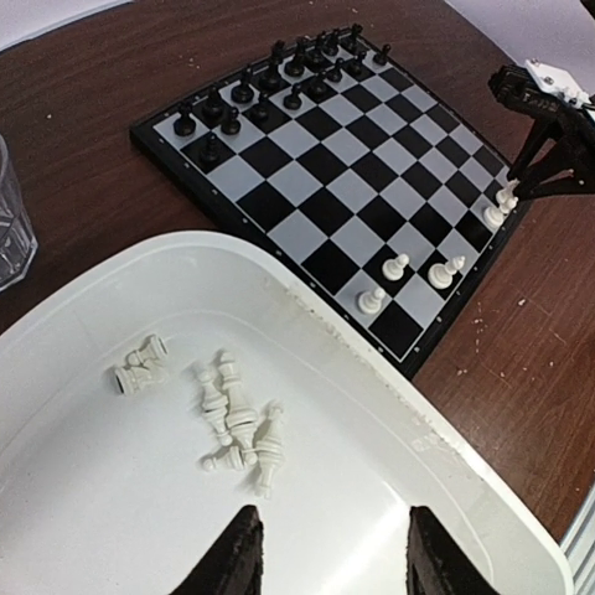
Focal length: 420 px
<question>The gripper should point straight at the board located at (368, 174). How far must it move in each in-plane direction, in inches? Leave out the unit. Positive means right and down.</question>
<answer>1.0, -2.0</answer>
<question>Where's the white tray located at (68, 486) relative to the claw, left or right?</question>
<answer>left</answer>
<question>What is the distance between the camera and the board located at (368, 174), in inches? Leave out the unit.</question>
<answer>12.9</answer>
<question>How far ahead along the tool axis is the white tray located at (68, 486) from the TCP, in inches? Leave out the unit.</question>
<answer>3.0</answer>
